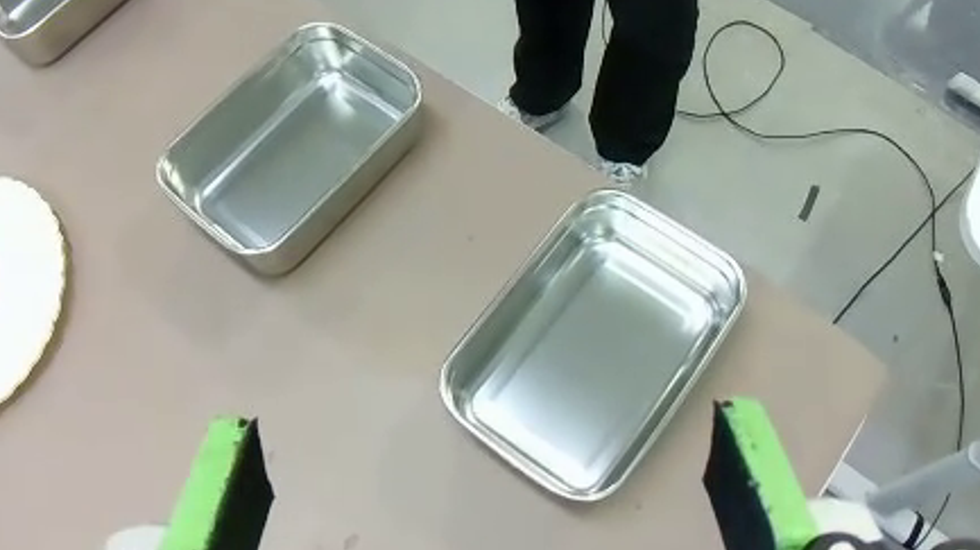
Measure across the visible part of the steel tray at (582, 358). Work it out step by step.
Actual span ≈ 18.8 cm
Edge pixels: (507, 458), (681, 226)
Span in pixels = √((681 − 507)² + (458 − 226)²) = 290 px
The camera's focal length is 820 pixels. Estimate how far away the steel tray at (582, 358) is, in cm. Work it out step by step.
Distance from the camera = focal length × actual span / span in pixels = 820 × 18.8 / 290 = 53.2 cm
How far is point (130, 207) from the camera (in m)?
0.628
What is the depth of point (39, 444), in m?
0.535
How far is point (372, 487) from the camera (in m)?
0.506
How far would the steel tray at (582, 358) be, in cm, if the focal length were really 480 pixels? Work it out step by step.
Distance from the camera = focal length × actual span / span in pixels = 480 × 18.8 / 290 = 31.1 cm
